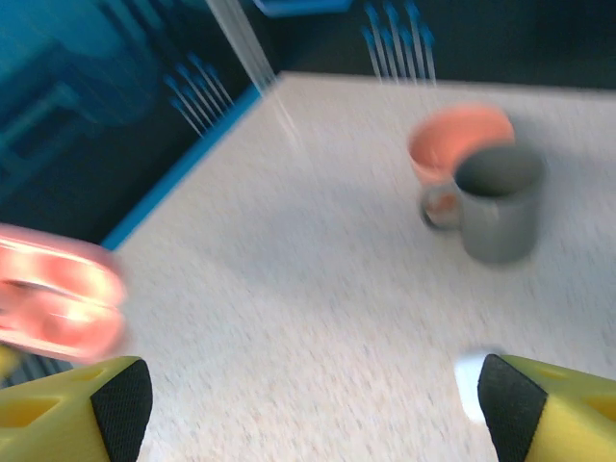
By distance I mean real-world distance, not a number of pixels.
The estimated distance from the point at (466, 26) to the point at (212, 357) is 0.577 metres.
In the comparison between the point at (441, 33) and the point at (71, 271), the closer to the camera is the point at (71, 271).
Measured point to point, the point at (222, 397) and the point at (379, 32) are 0.605 metres apart.
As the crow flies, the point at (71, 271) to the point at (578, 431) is 0.150 metres.
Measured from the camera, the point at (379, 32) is 0.629 metres away.
